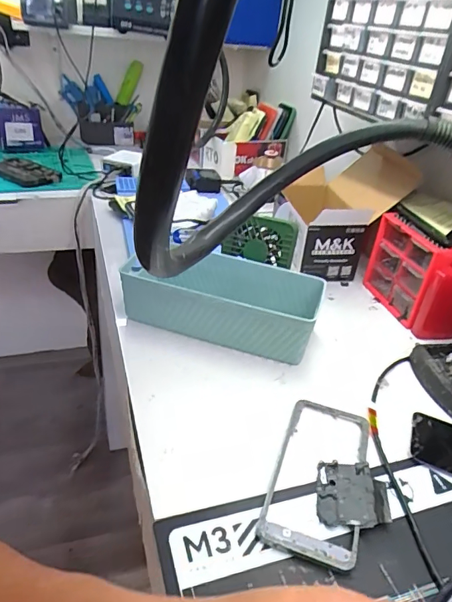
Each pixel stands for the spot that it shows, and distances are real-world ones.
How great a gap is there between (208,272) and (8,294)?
1021 mm

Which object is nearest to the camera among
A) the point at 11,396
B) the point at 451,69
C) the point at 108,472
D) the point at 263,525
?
the point at 263,525

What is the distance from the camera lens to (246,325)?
51.2 cm

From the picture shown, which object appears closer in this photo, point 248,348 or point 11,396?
point 248,348

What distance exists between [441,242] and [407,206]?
0.296 feet

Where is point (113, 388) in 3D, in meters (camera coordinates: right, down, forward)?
(-0.294, 0.230, 1.173)

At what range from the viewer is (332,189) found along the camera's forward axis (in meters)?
0.805

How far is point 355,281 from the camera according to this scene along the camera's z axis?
0.701 meters

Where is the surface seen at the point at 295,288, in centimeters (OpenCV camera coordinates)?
(8.7, -1.6, 55.9)

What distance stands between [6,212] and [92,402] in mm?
772

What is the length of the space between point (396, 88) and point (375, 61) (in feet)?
0.195

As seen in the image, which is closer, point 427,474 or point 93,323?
point 427,474

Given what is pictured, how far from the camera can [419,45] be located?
521 millimetres

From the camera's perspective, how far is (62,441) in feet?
4.208

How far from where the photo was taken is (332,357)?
536mm

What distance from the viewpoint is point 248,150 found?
1.049 m

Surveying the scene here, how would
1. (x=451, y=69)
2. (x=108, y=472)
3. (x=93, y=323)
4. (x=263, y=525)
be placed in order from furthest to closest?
(x=108, y=472), (x=93, y=323), (x=451, y=69), (x=263, y=525)

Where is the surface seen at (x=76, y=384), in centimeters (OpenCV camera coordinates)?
(-49.3, 27.6, 147.6)

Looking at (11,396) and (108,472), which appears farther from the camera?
(11,396)

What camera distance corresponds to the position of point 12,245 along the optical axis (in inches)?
33.48

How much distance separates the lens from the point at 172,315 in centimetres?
53.9

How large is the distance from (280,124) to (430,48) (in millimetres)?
565

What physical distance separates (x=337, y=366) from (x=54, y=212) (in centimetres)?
61.1
